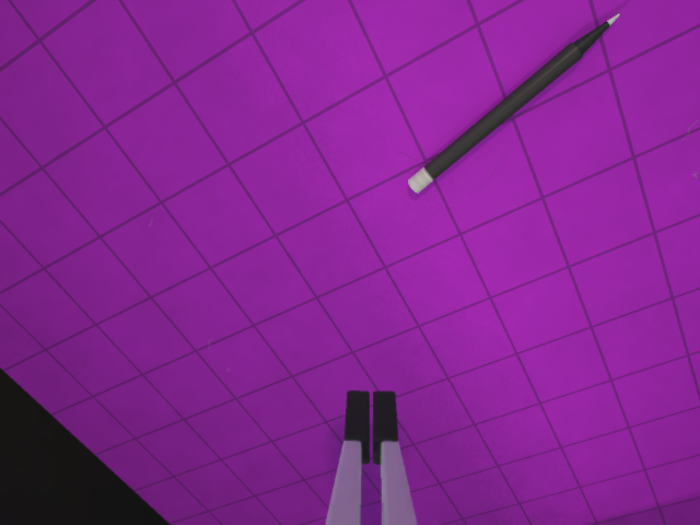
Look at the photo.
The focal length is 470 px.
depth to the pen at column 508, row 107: 24 centimeters
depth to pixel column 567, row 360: 32 centimeters
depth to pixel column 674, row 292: 29 centimeters
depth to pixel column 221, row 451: 38 centimeters
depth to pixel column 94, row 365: 35 centimeters
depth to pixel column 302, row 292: 31 centimeters
